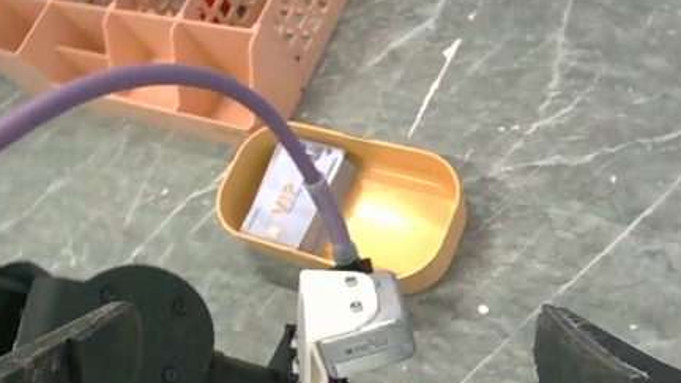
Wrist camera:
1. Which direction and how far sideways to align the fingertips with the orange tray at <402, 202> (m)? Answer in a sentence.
The off-center distance of the orange tray at <402, 202> from the gripper centerline is 0.036 m right.
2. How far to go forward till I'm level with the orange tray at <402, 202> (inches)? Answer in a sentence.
The forward offset of the orange tray at <402, 202> from the gripper's fingertips along the tool axis is 11.1 in.
